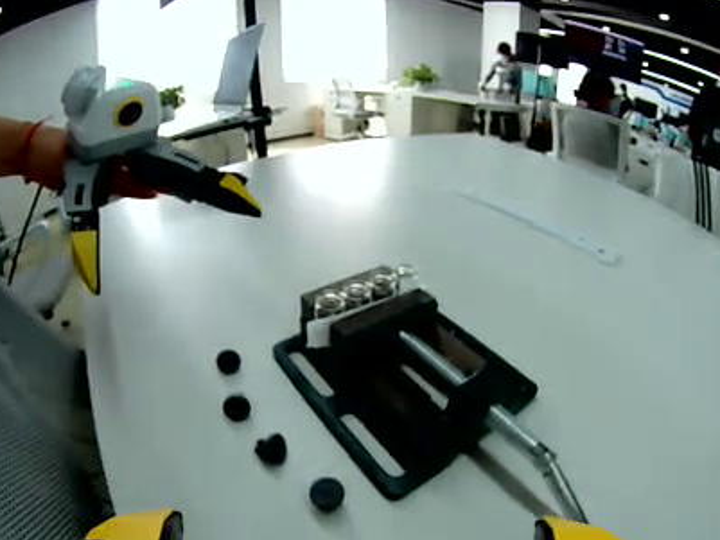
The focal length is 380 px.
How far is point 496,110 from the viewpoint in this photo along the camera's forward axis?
3570mm

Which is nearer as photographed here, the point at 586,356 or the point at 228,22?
the point at 586,356

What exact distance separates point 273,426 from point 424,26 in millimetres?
6419

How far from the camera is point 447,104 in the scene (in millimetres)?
4030

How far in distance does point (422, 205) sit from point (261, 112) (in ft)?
2.143

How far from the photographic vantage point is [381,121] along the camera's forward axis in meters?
4.520

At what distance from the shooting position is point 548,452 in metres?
0.164

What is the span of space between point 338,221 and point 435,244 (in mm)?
137

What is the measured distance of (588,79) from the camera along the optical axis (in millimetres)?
1584

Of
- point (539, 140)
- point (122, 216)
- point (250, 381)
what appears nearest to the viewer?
point (250, 381)

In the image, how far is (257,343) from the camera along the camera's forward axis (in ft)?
0.965

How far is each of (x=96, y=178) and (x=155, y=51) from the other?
4384mm

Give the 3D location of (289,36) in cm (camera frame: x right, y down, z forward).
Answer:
(-84.8, -307.1, 421.9)

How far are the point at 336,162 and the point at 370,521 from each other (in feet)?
2.416

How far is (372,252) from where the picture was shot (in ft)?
1.414

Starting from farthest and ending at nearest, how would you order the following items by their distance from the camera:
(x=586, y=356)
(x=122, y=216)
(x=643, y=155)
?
(x=643, y=155) > (x=122, y=216) > (x=586, y=356)

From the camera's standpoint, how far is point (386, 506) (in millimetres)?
175

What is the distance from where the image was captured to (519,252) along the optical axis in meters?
0.450

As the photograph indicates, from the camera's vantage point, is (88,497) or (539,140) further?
(539,140)

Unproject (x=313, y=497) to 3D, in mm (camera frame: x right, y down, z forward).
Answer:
(-24, 115, 167)

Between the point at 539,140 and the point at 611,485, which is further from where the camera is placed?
the point at 539,140

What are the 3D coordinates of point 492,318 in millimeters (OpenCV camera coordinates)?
(120, 41, 327)

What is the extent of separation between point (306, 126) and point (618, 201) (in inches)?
186.65
